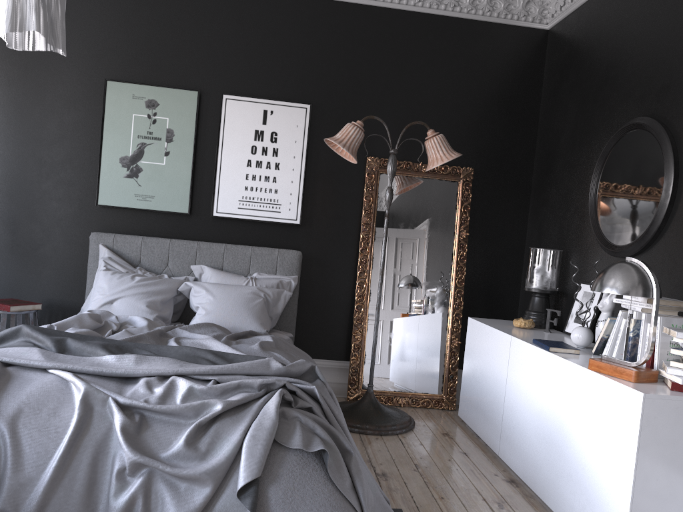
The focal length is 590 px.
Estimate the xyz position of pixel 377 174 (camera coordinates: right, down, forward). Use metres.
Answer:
(0.32, -0.83, 5.27)

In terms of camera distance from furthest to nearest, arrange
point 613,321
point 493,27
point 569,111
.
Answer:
point 493,27
point 569,111
point 613,321

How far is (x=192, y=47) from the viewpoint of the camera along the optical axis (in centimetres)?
511

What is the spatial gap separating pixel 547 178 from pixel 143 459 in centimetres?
412

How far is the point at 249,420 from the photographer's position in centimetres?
261

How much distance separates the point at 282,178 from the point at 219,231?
73cm

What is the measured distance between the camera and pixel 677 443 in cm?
260

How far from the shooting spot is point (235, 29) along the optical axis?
5.14 meters

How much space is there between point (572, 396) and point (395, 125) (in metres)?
3.02

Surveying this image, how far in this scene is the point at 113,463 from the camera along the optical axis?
2.49m

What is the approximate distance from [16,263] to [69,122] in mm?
1290

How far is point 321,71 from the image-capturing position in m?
5.24

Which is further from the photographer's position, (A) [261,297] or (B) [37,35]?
(A) [261,297]

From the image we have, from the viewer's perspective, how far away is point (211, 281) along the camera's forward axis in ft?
16.1

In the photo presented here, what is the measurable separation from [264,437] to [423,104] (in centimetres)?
373

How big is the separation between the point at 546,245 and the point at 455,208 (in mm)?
860

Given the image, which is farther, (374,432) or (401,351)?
(401,351)

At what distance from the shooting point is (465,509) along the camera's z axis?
328 cm

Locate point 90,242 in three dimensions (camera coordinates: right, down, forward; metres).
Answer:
(-2.11, -0.21, 4.98)

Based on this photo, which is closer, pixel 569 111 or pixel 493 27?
pixel 569 111

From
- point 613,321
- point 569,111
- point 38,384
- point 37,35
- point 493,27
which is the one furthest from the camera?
point 493,27

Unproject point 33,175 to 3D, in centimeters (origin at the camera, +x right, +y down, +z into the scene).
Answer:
(-263, -78, 503)

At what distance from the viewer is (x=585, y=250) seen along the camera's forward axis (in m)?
4.43
